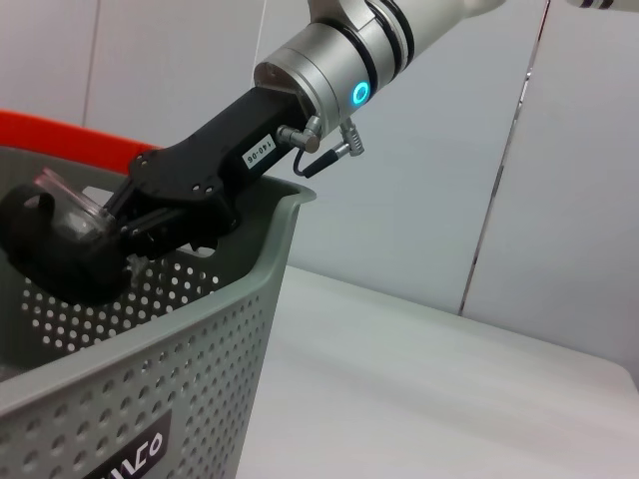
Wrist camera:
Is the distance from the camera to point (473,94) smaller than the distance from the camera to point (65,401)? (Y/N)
N.
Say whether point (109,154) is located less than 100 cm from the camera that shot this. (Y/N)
Y.
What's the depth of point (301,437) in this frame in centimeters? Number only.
45.1
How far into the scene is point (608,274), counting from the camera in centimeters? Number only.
79.0
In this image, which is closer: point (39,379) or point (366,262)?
point (39,379)
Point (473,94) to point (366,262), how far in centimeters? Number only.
27.6
